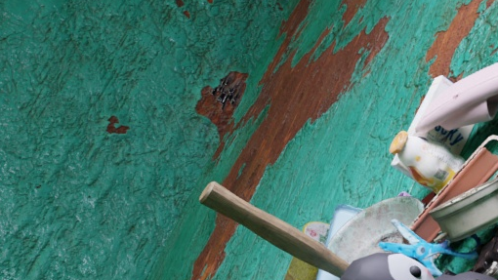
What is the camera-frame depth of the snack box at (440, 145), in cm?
128.9
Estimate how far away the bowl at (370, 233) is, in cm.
122.8
